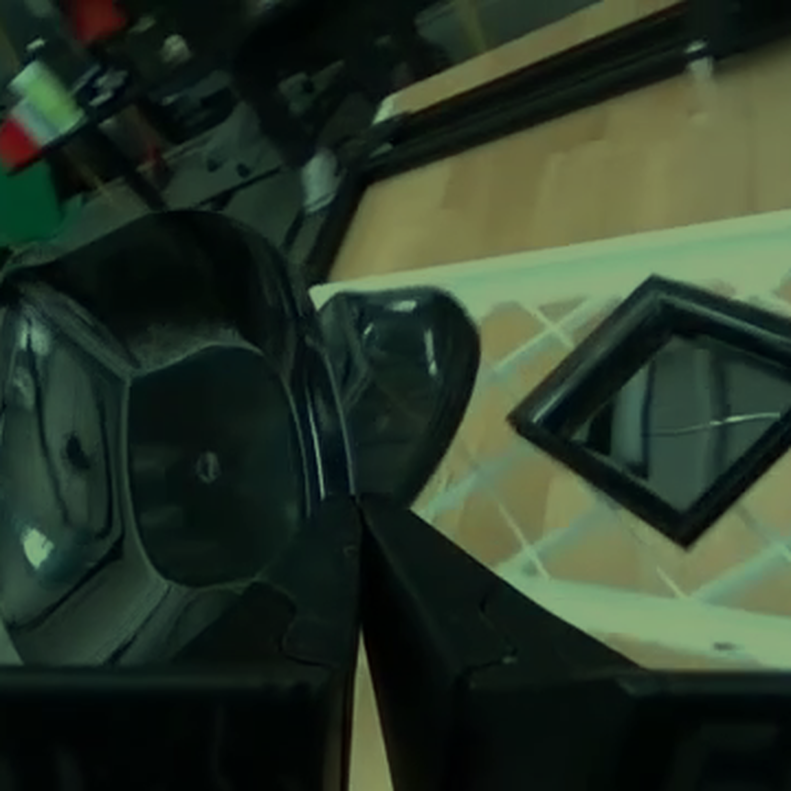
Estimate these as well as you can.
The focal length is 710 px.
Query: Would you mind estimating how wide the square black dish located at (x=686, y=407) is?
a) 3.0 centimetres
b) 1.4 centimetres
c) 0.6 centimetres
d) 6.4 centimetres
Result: d) 6.4 centimetres
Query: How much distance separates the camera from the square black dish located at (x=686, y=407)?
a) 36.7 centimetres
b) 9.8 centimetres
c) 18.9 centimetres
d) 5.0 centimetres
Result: c) 18.9 centimetres
